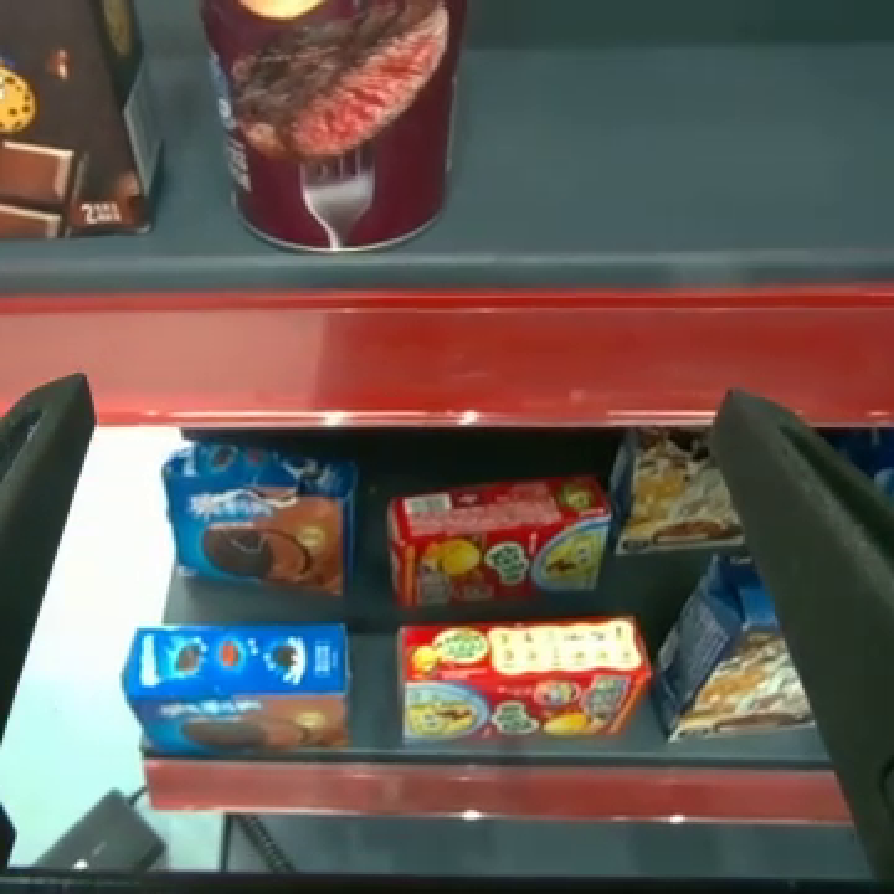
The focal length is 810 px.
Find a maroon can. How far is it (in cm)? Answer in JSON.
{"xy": [329, 65], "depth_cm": 19.7}
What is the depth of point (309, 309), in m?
0.23
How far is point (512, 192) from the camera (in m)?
0.25
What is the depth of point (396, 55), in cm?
19.7
